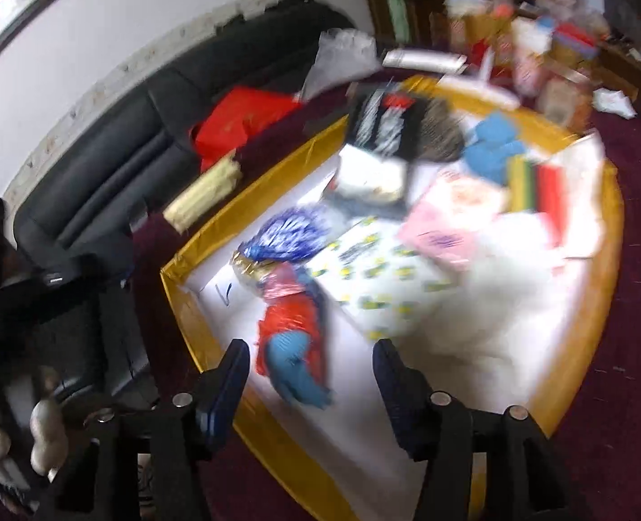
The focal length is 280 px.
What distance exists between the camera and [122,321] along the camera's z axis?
2.283 ft

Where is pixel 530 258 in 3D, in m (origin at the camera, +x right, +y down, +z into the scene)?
(0.113, -0.002, 0.117)

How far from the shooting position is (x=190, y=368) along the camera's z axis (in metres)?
0.173

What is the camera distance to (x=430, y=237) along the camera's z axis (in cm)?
15.3

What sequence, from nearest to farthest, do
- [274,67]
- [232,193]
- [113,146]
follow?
[232,193] → [113,146] → [274,67]

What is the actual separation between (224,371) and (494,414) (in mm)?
94

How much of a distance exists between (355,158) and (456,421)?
0.167 meters

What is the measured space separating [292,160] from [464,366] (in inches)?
7.22

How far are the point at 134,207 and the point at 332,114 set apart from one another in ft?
2.733

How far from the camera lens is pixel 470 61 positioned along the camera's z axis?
276mm

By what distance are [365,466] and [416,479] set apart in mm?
29

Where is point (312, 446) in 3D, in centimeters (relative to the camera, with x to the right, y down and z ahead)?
(-0.4, 10.2, 12.7)

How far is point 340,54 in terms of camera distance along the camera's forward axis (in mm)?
674

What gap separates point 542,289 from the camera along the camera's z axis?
0.111 metres

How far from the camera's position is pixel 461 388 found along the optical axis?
0.123 meters

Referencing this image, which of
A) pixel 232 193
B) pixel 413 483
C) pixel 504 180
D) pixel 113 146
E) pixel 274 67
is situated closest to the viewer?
pixel 413 483

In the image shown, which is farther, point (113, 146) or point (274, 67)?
point (274, 67)

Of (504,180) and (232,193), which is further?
(232,193)

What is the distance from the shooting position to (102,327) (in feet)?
2.329

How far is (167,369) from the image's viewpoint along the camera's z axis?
0.582 feet

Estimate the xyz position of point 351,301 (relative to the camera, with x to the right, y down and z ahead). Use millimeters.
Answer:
(16, 21, 144)

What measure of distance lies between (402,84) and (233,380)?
29.1 cm
